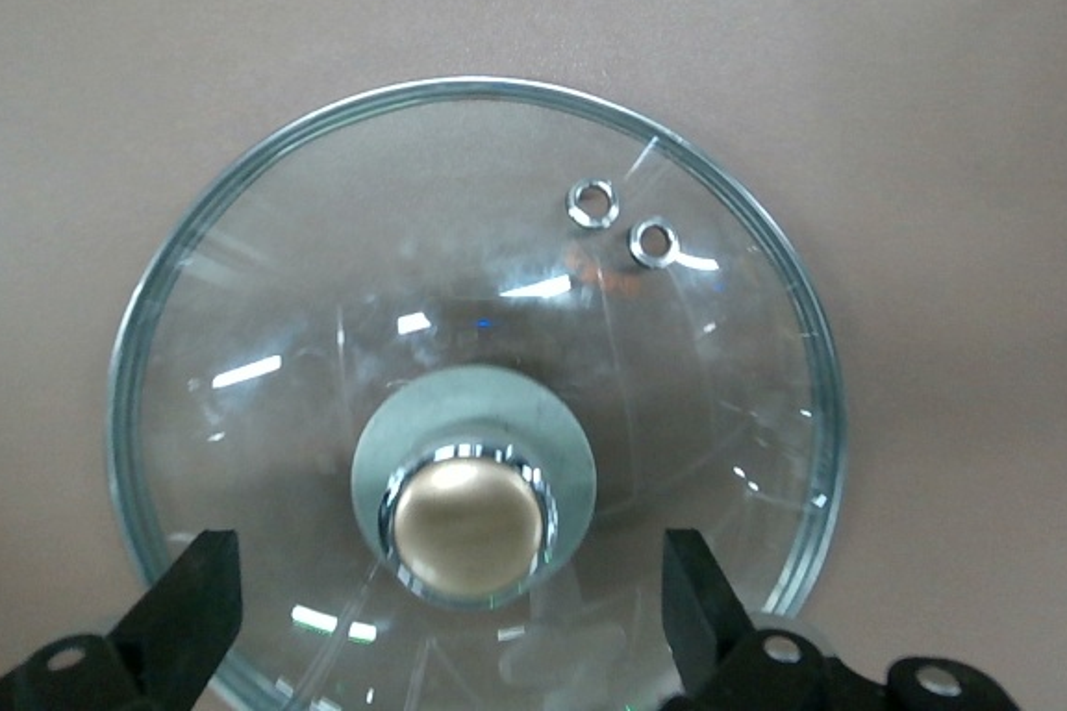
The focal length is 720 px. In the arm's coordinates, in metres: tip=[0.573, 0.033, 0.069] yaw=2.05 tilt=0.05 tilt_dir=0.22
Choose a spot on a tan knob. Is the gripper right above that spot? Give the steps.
Tan knob: pixel (465, 515)
Going straight down, the gripper lands at: (458, 513)
Offset right in the image ≈ 0.002 m
Offset up in the image ≈ 0.000 m
Image right, in the arm's axes = (cos(yaw), sin(yaw)) = (cos(2.05), sin(2.05)) = (-0.461, 0.887)
Image up, in the arm's axes = (-sin(yaw), cos(yaw)) = (-0.887, -0.461)
Move = offset right × image right + offset up × image up = 0.002 × (-0.461, 0.887) + 0.000 × (-0.887, -0.461) = (-0.001, 0.002) m
Goal = tip + move = (0.573, 0.033) + (-0.001, 0.002) = (0.572, 0.035) m
Length of the move = √((-0.001)² + 0.002²) = 0.002 m
Lined up (within 0.02 m)? 0.002 < 0.02, so yes
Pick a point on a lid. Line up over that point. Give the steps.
Lid: pixel (475, 336)
Going straight down, the gripper lands at: (458, 513)
Offset right in the image ≈ 0.003 m
Offset up in the image ≈ 0.032 m
Image right, in the arm's axes = (cos(yaw), sin(yaw)) = (cos(2.05), sin(2.05)) = (-0.461, 0.887)
Image up, in the arm's axes = (-sin(yaw), cos(yaw)) = (-0.887, -0.461)
Move = offset right × image right + offset up × image up = 0.003 × (-0.461, 0.887) + 0.032 × (-0.887, -0.461) = (-0.030, -0.012) m
Goal = tip + move = (0.573, 0.033) + (-0.030, -0.012) = (0.543, 0.021) m
Length of the move = √((-0.030)² + (-0.012)²) = 0.032 m
Already lined up (within 0.02 m)? 0.032 ≥ 0.02, so no
